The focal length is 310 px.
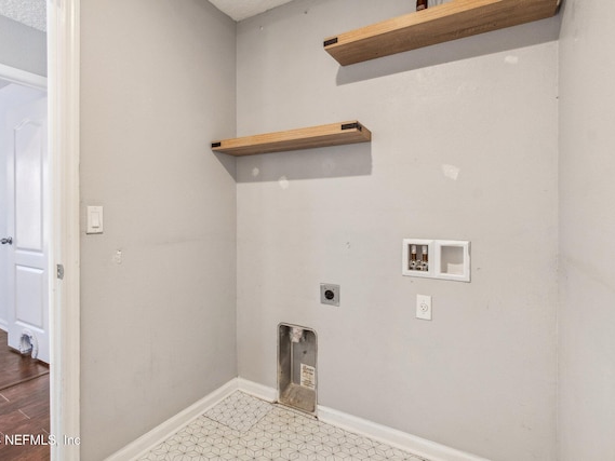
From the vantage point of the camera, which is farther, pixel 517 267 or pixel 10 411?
pixel 10 411

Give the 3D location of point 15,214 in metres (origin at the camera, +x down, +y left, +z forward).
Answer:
(-0.14, 2.48, 2.67)

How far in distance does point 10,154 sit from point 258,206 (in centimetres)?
241

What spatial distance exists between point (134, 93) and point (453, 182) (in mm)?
1545

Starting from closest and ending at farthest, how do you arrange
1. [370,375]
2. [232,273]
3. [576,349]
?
[576,349], [370,375], [232,273]

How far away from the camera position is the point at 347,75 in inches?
66.0

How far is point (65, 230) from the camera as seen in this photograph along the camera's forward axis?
4.14 ft

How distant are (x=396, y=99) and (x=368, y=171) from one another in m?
0.37

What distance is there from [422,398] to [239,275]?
126 centimetres

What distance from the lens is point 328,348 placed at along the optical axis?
1776 millimetres

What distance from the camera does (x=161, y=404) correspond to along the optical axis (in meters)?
1.64

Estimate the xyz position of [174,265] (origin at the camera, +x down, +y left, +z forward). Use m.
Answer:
(0.19, 0.72, 1.70)

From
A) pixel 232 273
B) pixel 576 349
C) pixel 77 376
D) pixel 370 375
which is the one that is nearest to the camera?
pixel 576 349

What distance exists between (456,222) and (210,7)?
1855 mm

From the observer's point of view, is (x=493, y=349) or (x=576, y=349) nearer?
(x=576, y=349)

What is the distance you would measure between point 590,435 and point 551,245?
2.22 ft

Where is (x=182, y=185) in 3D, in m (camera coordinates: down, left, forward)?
(-0.25, 0.69, 1.72)

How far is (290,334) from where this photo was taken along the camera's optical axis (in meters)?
1.94

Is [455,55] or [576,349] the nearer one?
[576,349]

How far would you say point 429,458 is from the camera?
4.89ft

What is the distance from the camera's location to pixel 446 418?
1.47 m

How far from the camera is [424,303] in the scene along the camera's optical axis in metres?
1.51

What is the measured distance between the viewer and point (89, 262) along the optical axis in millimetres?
1332
